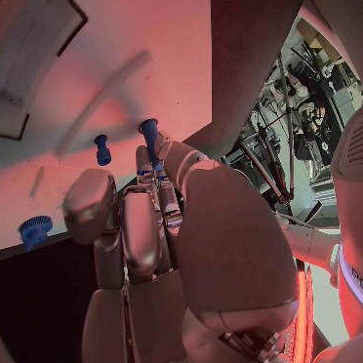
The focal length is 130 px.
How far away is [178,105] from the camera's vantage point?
14.4cm

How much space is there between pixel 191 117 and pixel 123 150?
0.102m

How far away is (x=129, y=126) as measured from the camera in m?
0.122

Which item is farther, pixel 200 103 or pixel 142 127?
pixel 200 103

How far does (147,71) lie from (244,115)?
279mm

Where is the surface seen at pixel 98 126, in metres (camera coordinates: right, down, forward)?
(-0.070, -0.038, 0.097)

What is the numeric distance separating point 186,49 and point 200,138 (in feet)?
0.628

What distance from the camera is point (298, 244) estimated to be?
0.292 metres

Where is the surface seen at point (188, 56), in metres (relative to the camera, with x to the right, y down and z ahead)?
(0.004, -0.086, 0.093)

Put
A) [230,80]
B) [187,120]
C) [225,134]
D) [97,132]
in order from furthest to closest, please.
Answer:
1. [225,134]
2. [187,120]
3. [230,80]
4. [97,132]

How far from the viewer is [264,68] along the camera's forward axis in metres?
0.149

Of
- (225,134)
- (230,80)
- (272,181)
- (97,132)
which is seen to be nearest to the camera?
(97,132)

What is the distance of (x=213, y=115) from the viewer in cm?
21.7

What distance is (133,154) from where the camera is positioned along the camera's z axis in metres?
0.173

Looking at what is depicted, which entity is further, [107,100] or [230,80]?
[230,80]

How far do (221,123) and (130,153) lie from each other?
197 mm

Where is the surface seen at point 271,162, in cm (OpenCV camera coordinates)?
(49.0, -9.1, 61.8)

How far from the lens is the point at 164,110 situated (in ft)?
0.452

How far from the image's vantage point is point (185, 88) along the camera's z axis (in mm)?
127

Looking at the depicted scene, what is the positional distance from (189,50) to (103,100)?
7.4 cm

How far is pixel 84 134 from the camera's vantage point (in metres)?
0.093

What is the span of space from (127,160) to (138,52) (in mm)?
124
